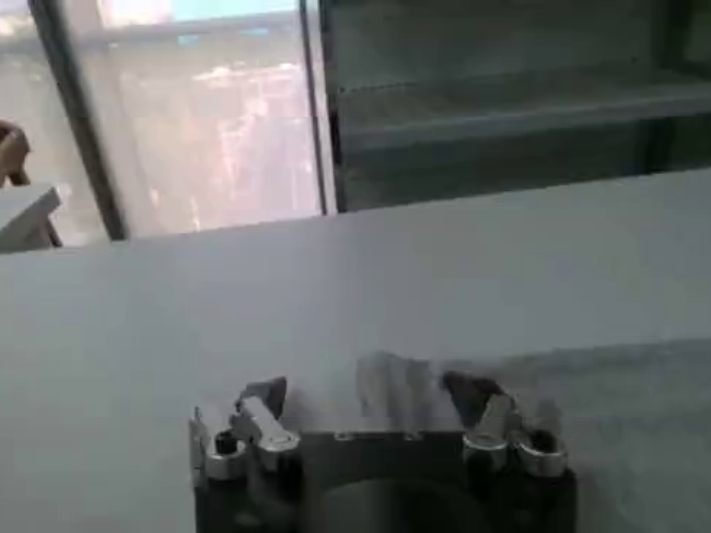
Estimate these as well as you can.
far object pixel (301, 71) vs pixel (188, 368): Pixel (301, 71).
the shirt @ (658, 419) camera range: 0.20m.
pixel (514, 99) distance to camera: 1.05m.
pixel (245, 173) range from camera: 1.52m.
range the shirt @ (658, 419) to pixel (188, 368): 0.22m.
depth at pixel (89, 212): 1.54m.
